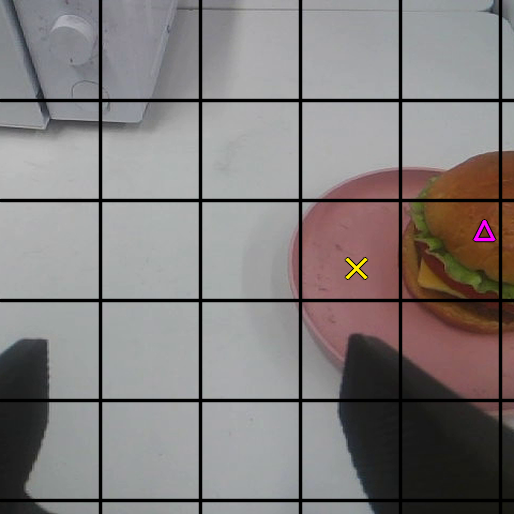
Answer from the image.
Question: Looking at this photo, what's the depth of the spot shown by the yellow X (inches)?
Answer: About 16.4 in

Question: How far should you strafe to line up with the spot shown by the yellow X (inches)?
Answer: Right: 5.2 in

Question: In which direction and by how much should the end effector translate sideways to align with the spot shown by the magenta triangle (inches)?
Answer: Right: 7.1 in

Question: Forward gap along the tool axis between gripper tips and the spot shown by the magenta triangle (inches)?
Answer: About 8.0 in

